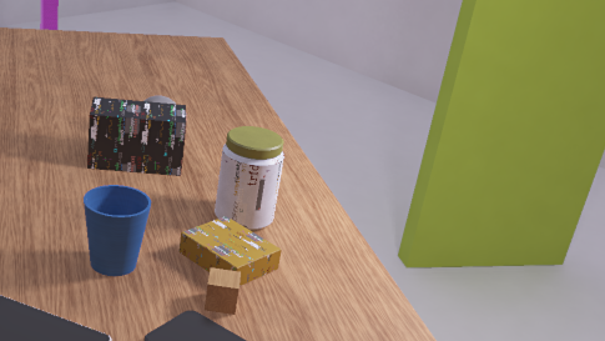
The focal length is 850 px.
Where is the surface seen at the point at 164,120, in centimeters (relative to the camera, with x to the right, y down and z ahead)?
(-18.3, -6.6, 111.9)

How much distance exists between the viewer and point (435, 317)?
6.946 ft

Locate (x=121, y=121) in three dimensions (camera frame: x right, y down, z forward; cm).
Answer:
(-23.9, -6.5, 111.1)

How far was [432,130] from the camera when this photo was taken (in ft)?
7.182

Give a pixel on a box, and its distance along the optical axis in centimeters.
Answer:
(230, 249), 95.0 centimeters

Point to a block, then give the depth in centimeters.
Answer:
(222, 291), 87.3 centimeters

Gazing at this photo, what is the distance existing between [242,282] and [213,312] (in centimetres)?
6.5

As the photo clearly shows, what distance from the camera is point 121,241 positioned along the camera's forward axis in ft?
2.910

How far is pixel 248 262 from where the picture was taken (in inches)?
36.65

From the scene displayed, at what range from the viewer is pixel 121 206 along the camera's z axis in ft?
3.072

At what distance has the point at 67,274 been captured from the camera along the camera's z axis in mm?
900

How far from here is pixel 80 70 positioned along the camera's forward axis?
146.8 cm

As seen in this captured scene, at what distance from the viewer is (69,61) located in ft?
4.920
